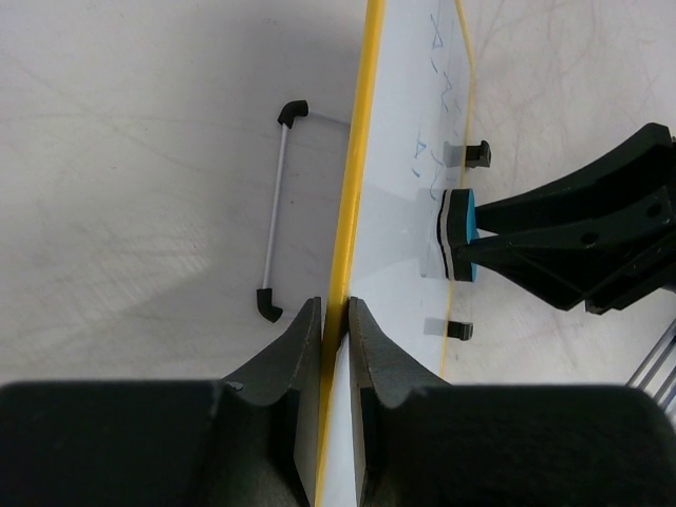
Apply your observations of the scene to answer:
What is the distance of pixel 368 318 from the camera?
0.120 meters

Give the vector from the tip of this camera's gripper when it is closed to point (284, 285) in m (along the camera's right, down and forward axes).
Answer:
(-0.038, 0.001, 0.145)

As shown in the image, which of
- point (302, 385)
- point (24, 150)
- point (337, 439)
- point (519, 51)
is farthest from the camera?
point (519, 51)

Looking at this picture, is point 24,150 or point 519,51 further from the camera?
point 519,51

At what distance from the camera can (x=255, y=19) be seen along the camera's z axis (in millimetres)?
290

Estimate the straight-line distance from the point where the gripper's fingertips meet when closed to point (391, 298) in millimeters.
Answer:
51

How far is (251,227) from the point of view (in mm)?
286

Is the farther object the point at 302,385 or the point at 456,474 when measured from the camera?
the point at 302,385

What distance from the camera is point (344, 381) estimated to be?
0.152m

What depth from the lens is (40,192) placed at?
23.7cm

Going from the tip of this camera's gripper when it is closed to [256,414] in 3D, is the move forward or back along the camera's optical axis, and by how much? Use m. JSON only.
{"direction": "back", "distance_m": 0.106}

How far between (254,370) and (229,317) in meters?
0.204

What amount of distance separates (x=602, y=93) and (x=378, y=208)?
0.411 meters

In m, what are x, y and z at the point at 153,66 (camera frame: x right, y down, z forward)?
(-0.119, -0.124, 0.263)

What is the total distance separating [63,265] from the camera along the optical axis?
241 millimetres

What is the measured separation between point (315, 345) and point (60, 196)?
221 mm

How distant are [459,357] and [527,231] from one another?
14.3cm

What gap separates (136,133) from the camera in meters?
0.258

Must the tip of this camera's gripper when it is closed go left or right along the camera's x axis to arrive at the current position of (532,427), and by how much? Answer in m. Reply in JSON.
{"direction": "right", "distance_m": 0.017}

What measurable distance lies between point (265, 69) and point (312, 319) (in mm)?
236

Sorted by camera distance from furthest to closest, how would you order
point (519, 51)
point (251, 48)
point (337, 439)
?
1. point (519, 51)
2. point (251, 48)
3. point (337, 439)

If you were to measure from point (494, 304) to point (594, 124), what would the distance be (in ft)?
0.759

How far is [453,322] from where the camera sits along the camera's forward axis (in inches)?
13.48

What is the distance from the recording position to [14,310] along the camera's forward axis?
0.231 meters

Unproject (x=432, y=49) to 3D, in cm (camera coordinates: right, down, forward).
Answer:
(5.0, -11.5, 22.4)

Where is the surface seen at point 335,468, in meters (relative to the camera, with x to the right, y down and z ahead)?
(-0.002, 0.075, 0.149)

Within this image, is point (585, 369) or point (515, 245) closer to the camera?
point (515, 245)
